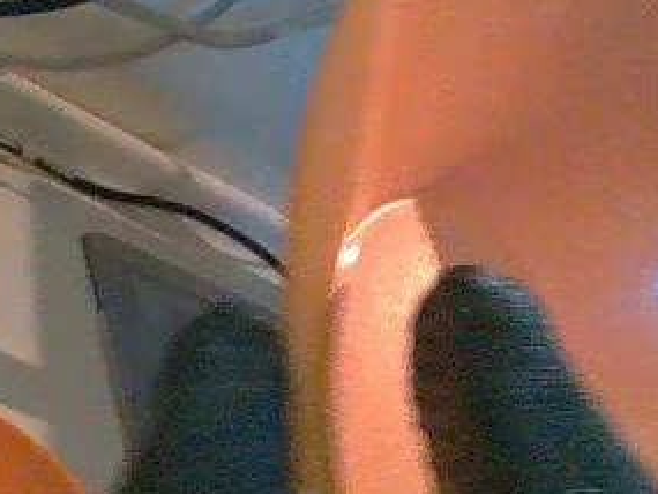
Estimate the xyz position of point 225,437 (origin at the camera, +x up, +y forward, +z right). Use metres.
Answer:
(-0.016, 0.077, -0.009)

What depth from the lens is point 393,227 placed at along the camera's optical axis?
187 millimetres

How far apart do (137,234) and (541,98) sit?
1.088ft

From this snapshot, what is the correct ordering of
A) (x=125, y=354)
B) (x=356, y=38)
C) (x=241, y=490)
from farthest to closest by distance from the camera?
(x=125, y=354), (x=356, y=38), (x=241, y=490)

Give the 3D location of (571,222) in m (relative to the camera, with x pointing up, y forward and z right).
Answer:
(0.005, 0.218, 0.055)

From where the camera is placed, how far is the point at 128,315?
15.92 inches

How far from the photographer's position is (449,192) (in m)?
0.198

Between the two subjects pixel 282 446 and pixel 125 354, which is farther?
pixel 125 354

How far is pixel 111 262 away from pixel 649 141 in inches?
11.16

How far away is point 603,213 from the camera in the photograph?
22.1 cm

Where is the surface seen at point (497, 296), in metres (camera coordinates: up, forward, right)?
(-0.005, 0.094, 0.017)

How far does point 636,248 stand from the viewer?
0.744 feet

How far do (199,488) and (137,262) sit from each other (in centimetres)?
39.5

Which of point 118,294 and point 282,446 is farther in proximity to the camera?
point 118,294

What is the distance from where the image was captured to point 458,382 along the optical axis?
8.6 cm

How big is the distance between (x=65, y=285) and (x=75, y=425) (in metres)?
0.097

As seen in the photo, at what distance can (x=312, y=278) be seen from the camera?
96 mm

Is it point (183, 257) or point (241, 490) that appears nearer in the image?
point (241, 490)

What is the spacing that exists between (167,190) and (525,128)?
1.155 ft

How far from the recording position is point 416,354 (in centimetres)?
9.5

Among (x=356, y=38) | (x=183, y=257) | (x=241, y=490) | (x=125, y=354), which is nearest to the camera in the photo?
(x=241, y=490)

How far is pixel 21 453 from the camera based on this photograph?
9.48 inches

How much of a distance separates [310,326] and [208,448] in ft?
0.073
